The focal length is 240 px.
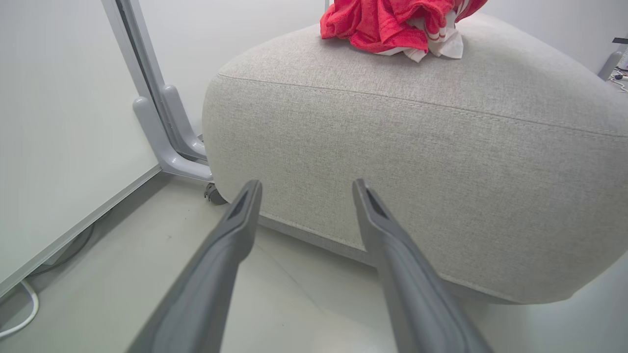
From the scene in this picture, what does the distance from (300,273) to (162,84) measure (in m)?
0.522

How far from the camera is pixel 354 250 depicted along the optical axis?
0.364 meters

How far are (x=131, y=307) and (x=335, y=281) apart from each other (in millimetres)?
357

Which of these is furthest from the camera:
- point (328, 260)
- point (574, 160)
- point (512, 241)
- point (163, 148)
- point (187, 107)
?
point (187, 107)

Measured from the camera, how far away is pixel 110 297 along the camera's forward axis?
40.7 centimetres

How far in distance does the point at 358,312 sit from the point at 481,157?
12.38 inches

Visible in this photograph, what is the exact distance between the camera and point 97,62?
0.414m

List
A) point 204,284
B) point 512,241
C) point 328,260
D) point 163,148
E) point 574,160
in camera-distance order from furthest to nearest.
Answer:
point 163,148 > point 328,260 > point 512,241 > point 574,160 > point 204,284

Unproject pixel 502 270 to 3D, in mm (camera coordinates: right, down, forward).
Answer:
(213, 115, 263)

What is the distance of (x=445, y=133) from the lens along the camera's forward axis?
0.228m

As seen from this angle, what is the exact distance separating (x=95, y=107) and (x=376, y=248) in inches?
22.43

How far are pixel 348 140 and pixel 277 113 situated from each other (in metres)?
0.094

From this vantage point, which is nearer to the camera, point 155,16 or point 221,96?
point 221,96

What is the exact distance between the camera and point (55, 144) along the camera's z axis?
38.2 cm

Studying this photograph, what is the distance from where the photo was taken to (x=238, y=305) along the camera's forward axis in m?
0.402

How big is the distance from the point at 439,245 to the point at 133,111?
0.615 metres

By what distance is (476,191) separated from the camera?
0.757 feet

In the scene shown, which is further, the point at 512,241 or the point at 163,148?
the point at 163,148

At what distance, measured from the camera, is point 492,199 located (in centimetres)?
22.8

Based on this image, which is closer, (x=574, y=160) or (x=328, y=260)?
(x=574, y=160)

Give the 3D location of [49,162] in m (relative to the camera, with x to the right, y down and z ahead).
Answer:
(-0.444, -0.011, 0.378)

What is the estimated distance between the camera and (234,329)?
372mm

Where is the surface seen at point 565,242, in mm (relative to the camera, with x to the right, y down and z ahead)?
(243, 72, 219)
